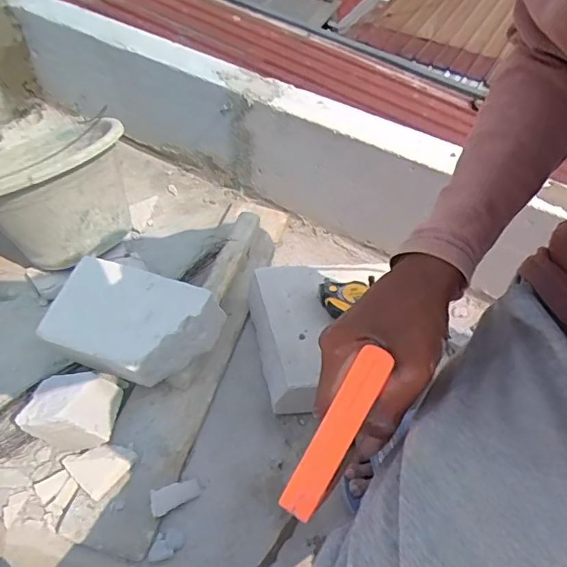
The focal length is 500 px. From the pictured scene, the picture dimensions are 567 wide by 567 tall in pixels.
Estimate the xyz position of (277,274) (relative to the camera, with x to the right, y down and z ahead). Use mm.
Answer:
(-8, -13, 725)

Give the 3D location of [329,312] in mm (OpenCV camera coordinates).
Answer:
(62, 40, 682)

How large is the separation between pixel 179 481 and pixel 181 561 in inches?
3.54

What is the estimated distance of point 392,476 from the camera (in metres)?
0.298

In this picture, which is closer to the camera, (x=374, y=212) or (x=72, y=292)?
(x=72, y=292)

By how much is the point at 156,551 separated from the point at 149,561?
0.011 m

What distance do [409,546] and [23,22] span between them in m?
1.129

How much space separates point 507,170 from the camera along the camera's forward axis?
13.72 inches

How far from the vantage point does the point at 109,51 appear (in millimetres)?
923

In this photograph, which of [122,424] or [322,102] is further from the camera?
[322,102]

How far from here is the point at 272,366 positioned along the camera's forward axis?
663 mm

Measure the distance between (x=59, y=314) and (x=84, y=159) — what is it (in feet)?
0.688

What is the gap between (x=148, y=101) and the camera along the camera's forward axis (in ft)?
3.144

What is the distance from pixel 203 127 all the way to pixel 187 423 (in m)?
0.533

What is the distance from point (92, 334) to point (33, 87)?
2.486 feet

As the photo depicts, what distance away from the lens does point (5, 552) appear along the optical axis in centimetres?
54.3

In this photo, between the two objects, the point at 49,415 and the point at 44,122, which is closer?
the point at 49,415

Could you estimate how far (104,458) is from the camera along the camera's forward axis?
0.580 meters

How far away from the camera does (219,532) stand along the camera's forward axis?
568 mm

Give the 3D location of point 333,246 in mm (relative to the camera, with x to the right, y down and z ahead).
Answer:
(89, -66, 888)

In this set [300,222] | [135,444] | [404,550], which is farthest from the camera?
[300,222]

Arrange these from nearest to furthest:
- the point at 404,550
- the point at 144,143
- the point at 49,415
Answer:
the point at 404,550 → the point at 49,415 → the point at 144,143

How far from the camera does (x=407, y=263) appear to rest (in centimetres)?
35.2
